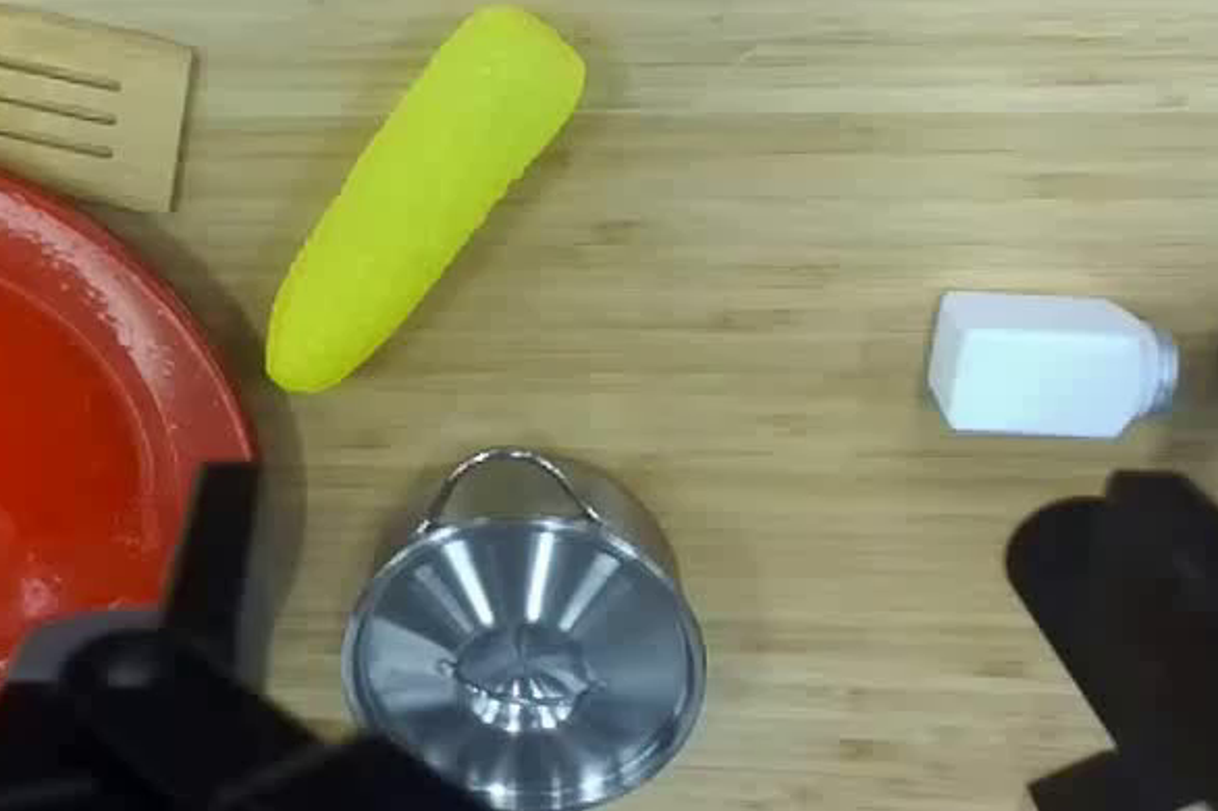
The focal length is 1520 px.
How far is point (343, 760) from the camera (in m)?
0.097
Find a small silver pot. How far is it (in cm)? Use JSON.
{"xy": [522, 637], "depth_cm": 50.4}
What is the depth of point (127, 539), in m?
0.564
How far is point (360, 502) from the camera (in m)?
0.560
